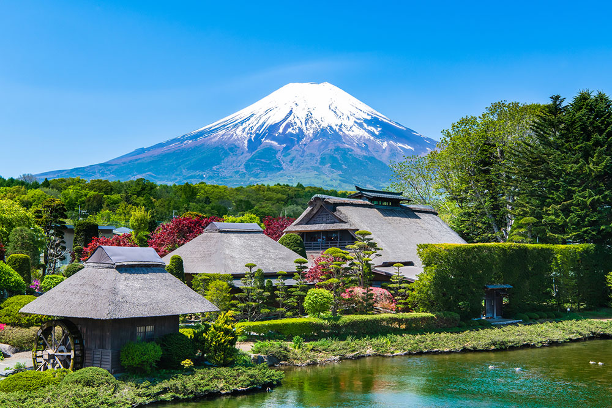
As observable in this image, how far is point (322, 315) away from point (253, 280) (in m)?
4.76

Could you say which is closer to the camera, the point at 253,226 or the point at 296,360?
the point at 296,360

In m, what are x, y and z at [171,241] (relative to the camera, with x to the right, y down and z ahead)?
(-11.14, 3.13, 43.81)

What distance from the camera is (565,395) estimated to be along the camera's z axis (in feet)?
63.8

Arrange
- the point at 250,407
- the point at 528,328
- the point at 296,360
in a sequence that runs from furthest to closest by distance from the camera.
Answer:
1. the point at 528,328
2. the point at 296,360
3. the point at 250,407

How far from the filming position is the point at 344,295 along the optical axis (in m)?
31.8

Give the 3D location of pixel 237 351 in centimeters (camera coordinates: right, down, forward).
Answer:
(-286, 618, 2225)

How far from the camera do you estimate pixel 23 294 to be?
28922 millimetres

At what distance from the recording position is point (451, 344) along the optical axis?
28719 millimetres

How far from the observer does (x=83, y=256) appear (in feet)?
143

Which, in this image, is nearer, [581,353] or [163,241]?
[581,353]

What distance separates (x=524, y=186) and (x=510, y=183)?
3.71 meters

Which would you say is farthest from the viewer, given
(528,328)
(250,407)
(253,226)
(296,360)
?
(253,226)

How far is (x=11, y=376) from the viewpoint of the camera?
56.6 feet

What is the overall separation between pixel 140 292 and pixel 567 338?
25.2 metres

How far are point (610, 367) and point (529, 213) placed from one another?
2413 cm

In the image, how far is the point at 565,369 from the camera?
23875 millimetres

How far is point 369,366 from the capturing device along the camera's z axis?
2453cm

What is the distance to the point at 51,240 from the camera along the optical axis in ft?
144

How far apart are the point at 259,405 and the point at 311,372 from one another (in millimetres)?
5332

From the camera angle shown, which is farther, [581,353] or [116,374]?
[581,353]

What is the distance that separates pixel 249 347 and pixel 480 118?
38410 mm

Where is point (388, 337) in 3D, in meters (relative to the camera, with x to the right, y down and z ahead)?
(4.50, 7.24, 28.80)
